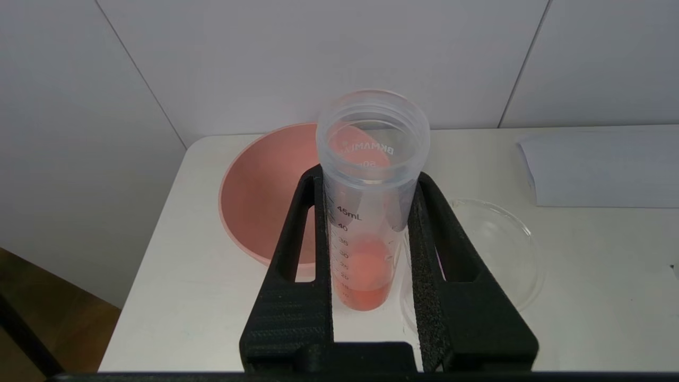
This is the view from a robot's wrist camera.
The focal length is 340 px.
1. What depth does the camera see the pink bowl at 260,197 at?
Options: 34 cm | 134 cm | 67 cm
34 cm
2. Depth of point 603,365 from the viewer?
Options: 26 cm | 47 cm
26 cm
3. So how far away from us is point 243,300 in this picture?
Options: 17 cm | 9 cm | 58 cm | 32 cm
32 cm
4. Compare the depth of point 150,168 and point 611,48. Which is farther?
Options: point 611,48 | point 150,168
point 150,168
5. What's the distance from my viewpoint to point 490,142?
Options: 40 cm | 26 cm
40 cm
